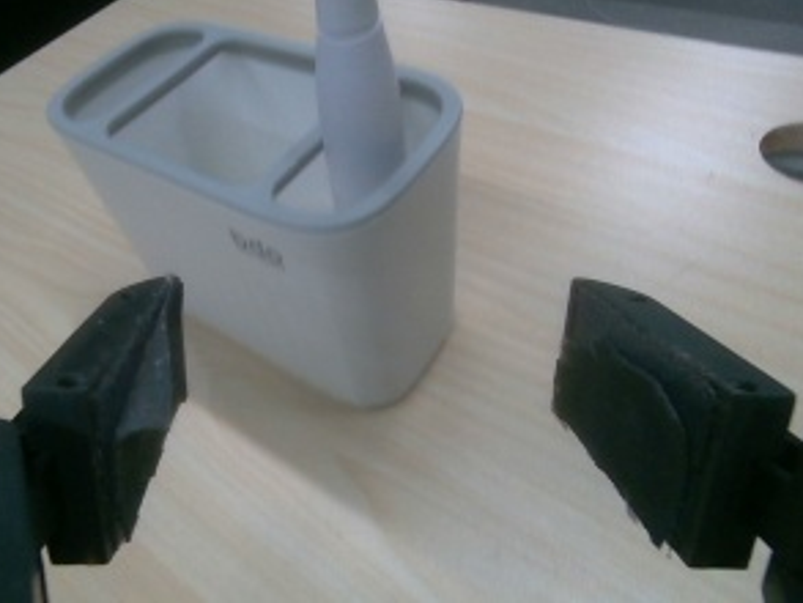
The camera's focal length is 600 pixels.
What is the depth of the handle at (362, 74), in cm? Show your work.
Actual size ~ 2.1 cm
Edge pixels: (317, 79), (394, 72)
Size in the image = sqrt((394 - 317)**2 + (79 - 72)**2) = 77 px
Depth = focal length * actual size / size in the image = 600 * 2.1 / 77 = 16.4 cm
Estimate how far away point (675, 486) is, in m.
0.072
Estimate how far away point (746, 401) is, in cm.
6.5
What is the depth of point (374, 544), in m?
0.214
